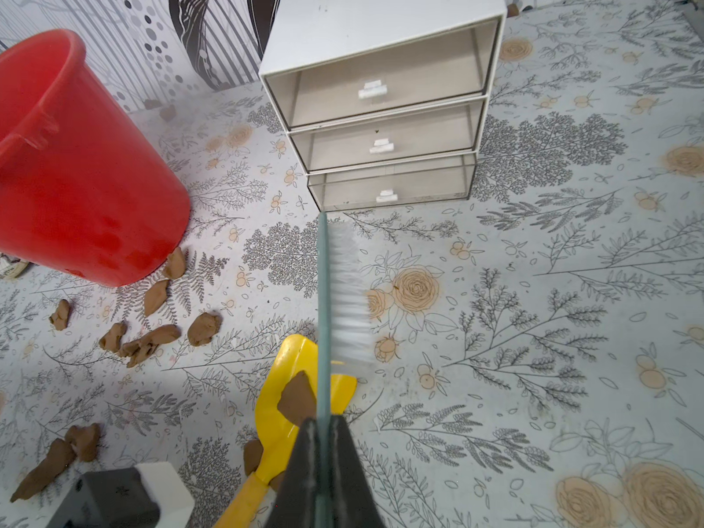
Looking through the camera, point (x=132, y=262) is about 311 mm away.
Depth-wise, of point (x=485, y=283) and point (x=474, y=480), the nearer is point (x=474, y=480).
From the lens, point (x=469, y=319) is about 252 mm away.
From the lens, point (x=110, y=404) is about 280 mm away.
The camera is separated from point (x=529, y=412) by 219 mm.
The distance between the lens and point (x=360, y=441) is 229 mm.
